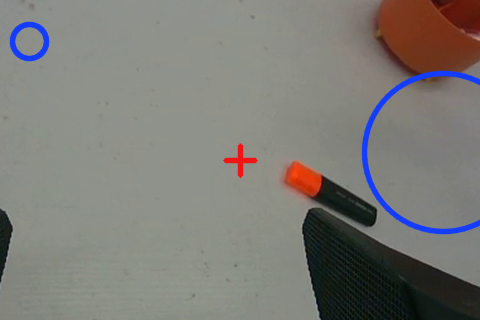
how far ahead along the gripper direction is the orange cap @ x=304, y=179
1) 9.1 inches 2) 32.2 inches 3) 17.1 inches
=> 1)
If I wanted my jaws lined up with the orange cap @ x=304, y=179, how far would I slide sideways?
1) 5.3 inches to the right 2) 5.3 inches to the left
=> 1)
